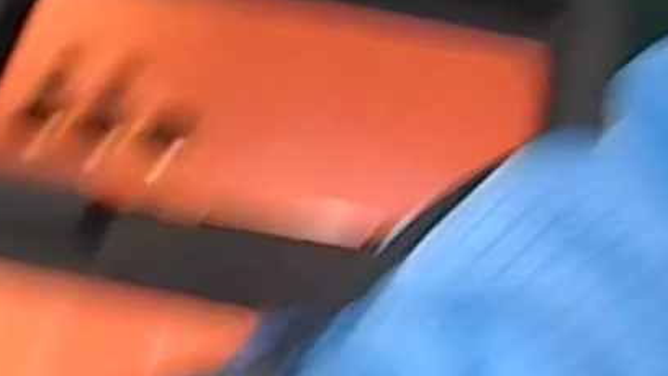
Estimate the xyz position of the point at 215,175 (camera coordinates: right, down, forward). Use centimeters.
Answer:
(-3.7, -0.4, 31.2)

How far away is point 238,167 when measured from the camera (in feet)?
1.03

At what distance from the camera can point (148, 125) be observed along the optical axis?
12.50 inches

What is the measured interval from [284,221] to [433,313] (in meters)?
0.12

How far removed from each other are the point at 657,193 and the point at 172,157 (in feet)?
0.54

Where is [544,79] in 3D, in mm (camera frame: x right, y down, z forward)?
(69, -36, 321)

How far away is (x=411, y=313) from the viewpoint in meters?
0.20

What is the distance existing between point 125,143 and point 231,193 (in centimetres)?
3.8

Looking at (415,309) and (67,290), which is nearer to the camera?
(415,309)

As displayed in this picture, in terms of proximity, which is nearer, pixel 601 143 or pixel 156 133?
pixel 601 143

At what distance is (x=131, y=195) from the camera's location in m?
0.31

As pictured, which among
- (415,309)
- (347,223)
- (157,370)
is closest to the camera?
(415,309)

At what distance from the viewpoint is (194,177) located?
0.31m

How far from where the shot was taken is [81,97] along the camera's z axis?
320 millimetres

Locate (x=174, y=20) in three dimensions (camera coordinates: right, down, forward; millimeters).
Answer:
(-52, -55, 330)

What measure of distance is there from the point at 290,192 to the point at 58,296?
7.5 centimetres

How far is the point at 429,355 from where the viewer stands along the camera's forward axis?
0.614 ft

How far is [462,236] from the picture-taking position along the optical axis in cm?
20.8

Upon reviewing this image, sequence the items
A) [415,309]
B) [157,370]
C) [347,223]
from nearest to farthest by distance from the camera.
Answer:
[415,309] < [157,370] < [347,223]

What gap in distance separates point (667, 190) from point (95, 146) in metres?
0.18

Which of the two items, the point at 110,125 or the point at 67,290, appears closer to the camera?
the point at 67,290

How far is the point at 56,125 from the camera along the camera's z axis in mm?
316
